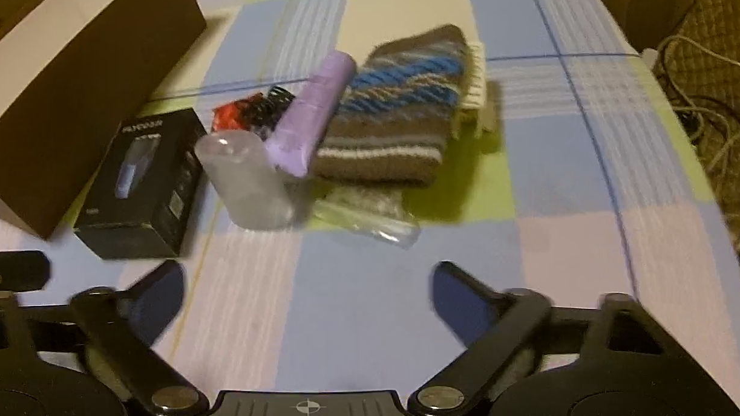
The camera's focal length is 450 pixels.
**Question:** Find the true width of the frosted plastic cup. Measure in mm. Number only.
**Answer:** 43

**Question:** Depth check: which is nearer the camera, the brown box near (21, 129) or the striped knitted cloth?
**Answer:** striped knitted cloth

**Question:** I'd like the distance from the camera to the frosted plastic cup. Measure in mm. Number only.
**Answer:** 302

